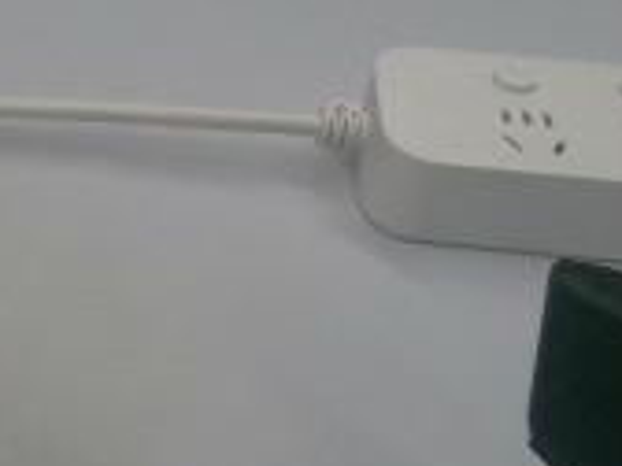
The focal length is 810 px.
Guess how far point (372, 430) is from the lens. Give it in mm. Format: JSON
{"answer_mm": 206}
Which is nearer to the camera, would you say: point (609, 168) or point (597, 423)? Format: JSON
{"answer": "point (597, 423)"}
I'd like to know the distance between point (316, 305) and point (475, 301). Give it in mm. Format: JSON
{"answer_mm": 47}
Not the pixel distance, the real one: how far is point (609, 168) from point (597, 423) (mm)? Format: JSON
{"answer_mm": 166}
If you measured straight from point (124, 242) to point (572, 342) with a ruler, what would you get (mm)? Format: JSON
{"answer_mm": 164}
